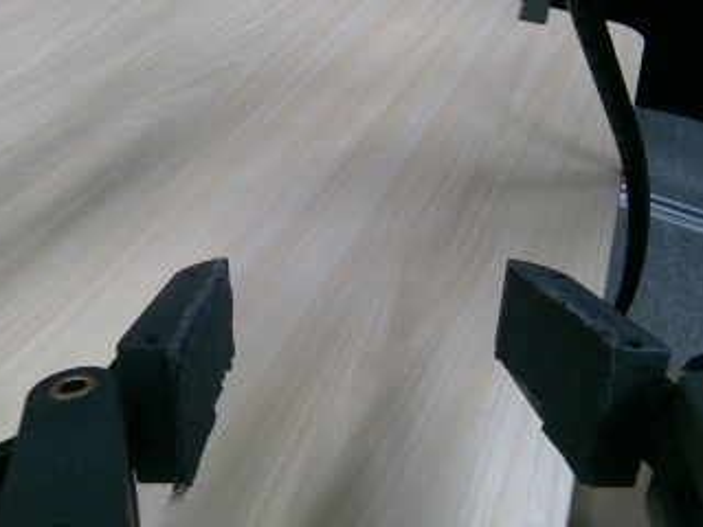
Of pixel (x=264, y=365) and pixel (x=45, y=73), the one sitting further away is pixel (x=45, y=73).
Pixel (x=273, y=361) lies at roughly one hundred seventy-three millimetres from the camera.
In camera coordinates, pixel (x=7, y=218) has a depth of two hundred five millimetres.
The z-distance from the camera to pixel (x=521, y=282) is ninety-six millimetres.
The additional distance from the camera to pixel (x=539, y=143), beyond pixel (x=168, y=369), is two hundred six millimetres.
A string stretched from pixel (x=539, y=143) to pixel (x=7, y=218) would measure two hundred seventy-three millimetres.
